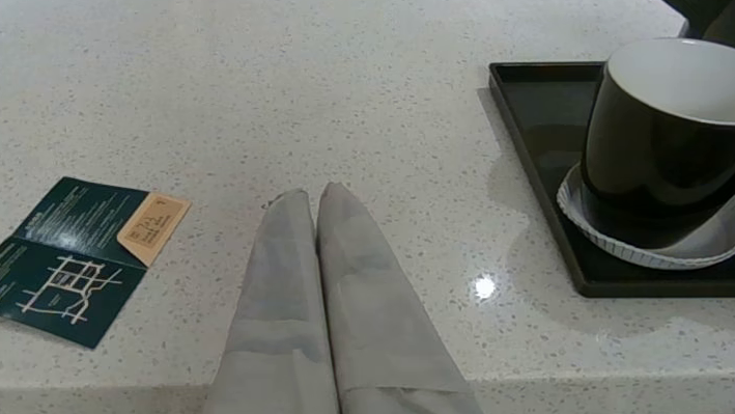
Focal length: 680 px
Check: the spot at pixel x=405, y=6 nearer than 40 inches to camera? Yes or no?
Yes

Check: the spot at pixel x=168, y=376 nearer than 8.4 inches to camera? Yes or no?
No

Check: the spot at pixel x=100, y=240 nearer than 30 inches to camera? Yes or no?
Yes

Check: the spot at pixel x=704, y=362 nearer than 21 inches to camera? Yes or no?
Yes

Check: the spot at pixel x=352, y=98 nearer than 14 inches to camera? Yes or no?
No

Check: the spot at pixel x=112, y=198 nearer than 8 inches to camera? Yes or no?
No

